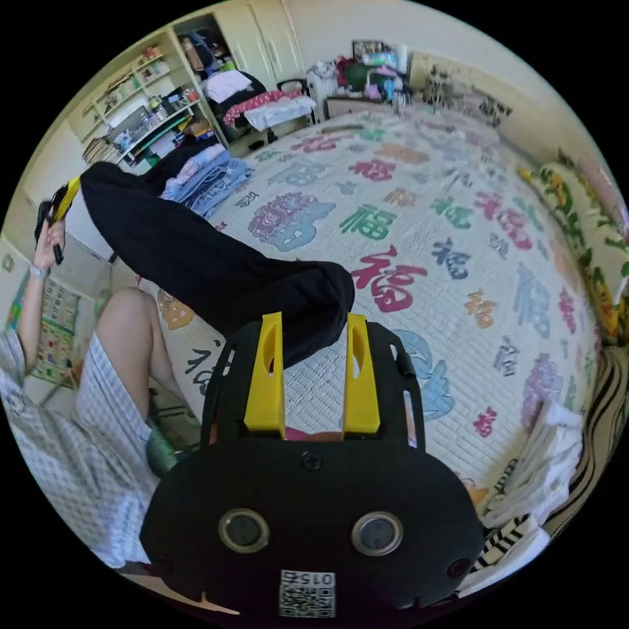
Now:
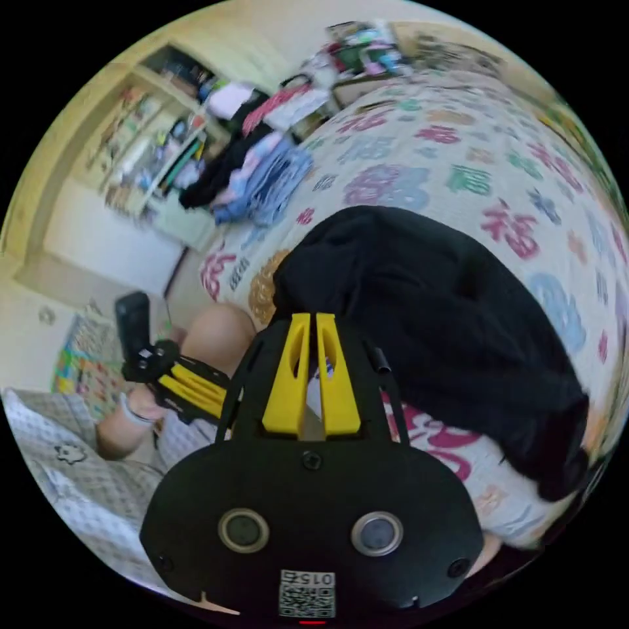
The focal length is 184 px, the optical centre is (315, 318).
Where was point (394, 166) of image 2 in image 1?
[307, 197]
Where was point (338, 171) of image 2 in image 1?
[262, 191]
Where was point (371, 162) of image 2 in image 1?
[292, 188]
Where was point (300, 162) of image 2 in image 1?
[236, 175]
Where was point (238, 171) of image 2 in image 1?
[173, 179]
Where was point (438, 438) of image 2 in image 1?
hidden
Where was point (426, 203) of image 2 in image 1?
[310, 240]
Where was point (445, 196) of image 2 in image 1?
[332, 236]
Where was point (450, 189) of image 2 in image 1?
[341, 228]
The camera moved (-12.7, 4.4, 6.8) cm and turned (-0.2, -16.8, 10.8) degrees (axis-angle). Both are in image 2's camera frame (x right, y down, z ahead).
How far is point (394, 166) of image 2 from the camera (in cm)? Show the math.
Same point in image 1: (307, 197)
Lens distortion: too large to triangulate
Estimated depth: about 28.6 cm
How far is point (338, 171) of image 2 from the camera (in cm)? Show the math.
Same point in image 1: (262, 191)
Lens distortion: too large to triangulate
Estimated depth: about 35.7 cm
